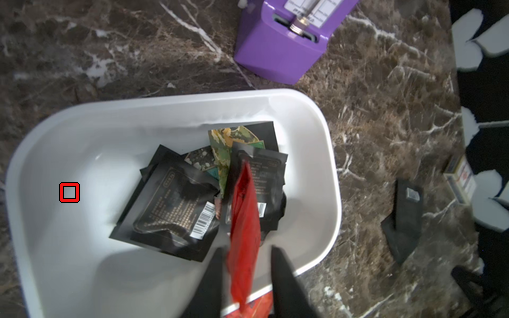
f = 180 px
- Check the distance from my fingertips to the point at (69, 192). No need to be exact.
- 15 cm
